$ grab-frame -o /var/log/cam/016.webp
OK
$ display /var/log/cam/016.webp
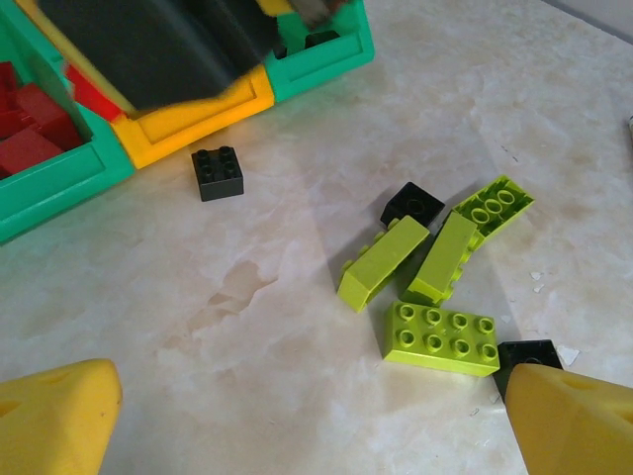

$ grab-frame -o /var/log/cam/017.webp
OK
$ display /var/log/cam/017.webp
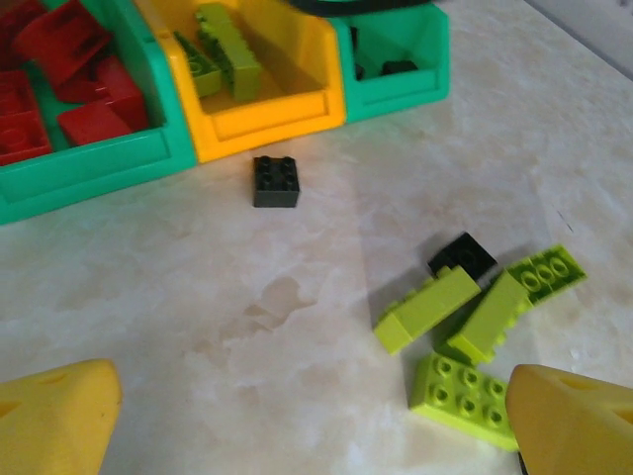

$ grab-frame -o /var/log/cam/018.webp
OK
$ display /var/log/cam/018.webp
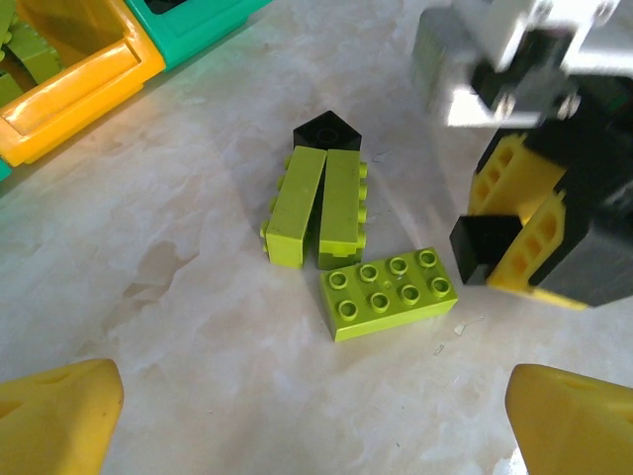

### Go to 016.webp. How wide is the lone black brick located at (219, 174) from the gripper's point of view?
3.0 centimeters

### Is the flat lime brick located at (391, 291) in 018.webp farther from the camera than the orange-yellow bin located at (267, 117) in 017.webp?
no

